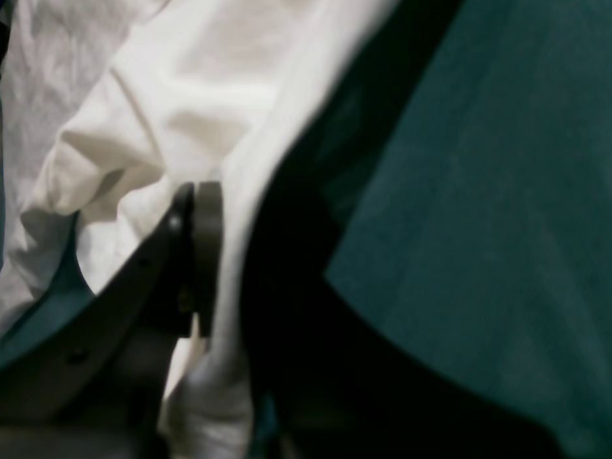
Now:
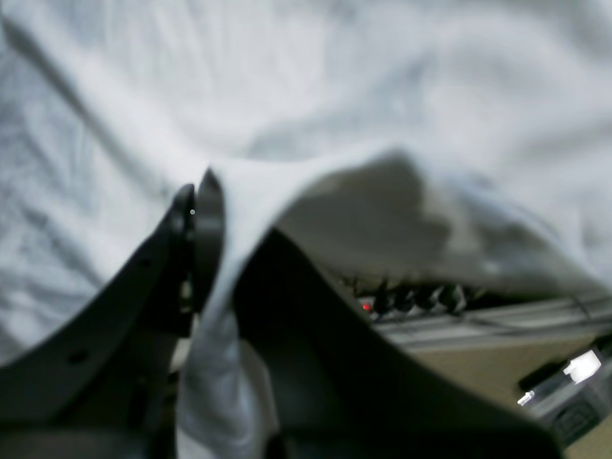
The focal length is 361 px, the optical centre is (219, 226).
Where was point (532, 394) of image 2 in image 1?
out of view
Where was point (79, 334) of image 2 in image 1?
on the gripper
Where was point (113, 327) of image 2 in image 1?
on the gripper
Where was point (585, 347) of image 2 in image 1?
out of view
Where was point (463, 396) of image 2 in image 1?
on the gripper
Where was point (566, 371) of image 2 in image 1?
out of view
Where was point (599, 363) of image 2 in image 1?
out of view
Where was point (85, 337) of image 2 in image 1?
on the gripper
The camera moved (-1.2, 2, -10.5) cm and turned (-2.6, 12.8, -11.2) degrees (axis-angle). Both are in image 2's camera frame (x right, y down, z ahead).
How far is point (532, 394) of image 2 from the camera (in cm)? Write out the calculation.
Match in image 1: out of view, so can't triangulate
Estimated depth ≈ 61.8 cm
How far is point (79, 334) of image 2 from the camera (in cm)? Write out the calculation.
Match in image 1: it moves with the camera, so can't triangulate
Estimated depth ≈ 6.3 cm
